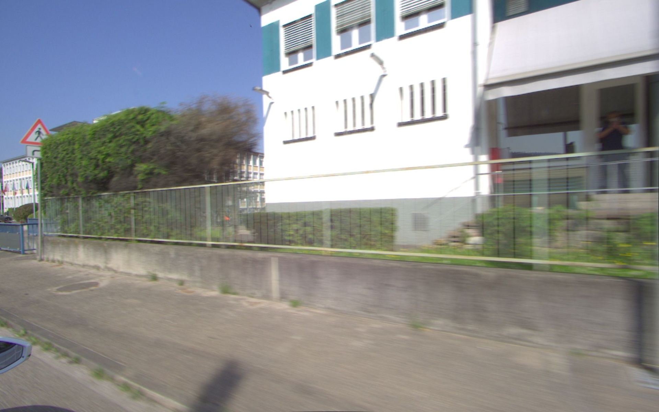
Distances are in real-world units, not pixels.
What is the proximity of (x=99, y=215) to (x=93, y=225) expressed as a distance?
1.20 feet

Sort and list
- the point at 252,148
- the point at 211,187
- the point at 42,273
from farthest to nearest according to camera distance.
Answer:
the point at 42,273
the point at 211,187
the point at 252,148

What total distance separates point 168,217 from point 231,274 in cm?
232

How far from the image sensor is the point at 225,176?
6.70 metres

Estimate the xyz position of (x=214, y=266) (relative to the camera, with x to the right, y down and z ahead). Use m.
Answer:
(-1.94, 0.87, 5.67)

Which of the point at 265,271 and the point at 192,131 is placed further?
the point at 192,131

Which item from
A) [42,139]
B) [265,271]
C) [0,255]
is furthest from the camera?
[0,255]

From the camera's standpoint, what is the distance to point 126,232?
7.60 m

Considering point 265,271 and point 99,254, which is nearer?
point 265,271

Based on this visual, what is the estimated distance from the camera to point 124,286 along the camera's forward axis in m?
6.42

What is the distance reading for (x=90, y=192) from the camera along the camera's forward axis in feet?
26.5

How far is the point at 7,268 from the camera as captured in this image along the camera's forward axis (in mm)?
8639

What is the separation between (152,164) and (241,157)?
6.90 feet

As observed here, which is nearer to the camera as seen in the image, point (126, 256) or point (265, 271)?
point (265, 271)

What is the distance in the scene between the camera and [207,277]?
228 inches

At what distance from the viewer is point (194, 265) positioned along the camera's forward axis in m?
5.98

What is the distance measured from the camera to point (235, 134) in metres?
6.04

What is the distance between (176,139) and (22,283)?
442 cm

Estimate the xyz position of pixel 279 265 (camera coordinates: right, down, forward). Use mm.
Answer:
(-737, 744, 4887)

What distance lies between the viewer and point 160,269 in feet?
21.6

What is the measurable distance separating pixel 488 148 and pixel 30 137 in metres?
12.1

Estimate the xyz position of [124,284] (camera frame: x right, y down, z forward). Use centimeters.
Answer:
(-406, 136, 664)

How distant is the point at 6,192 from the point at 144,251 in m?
74.3
